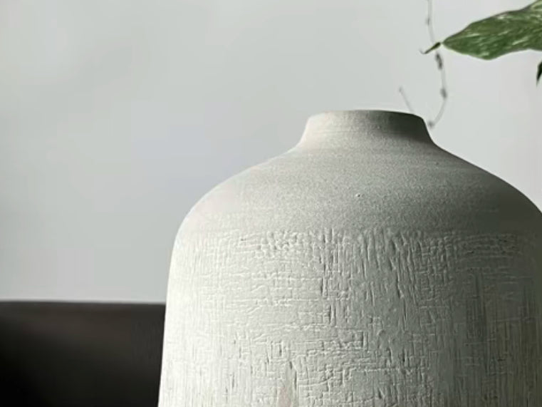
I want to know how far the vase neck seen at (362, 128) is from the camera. 84.7 centimeters.
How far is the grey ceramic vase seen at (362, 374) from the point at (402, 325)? 2.9 centimeters.
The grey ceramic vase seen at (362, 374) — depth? 77.2 centimeters.
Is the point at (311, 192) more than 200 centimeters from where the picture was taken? No.
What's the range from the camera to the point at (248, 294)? 78.4 centimeters.
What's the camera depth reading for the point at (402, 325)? 77.2 centimeters.
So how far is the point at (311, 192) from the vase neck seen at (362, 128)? 7.3 centimeters.
